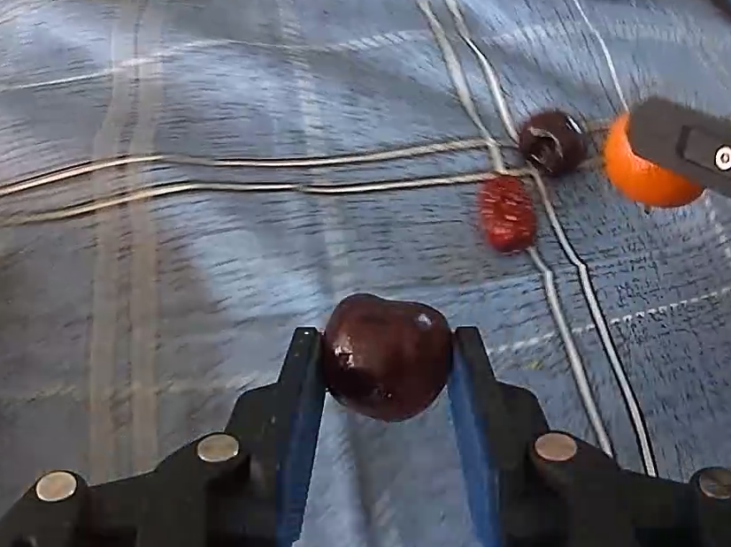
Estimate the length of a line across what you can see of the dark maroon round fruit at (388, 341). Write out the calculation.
True span ≈ 2.6 cm
Edge pixels: (375, 418), (396, 300)
Apparent span = √((396 − 375)² + (418 − 300)²) = 120 px
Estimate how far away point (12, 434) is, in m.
0.13
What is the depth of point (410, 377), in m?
0.11
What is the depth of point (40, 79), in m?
0.22
